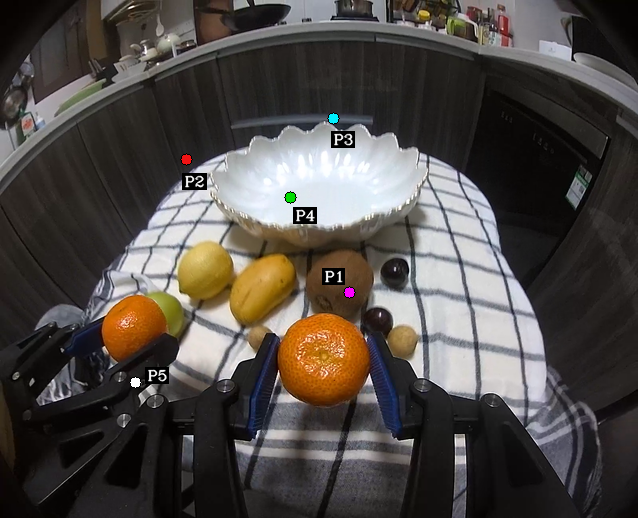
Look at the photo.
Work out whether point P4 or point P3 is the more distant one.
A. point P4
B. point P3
B
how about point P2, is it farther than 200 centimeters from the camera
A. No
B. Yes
A
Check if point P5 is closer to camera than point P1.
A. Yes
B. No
A
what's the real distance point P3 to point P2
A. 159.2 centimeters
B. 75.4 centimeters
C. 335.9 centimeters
B
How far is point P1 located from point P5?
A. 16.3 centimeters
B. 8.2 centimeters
A
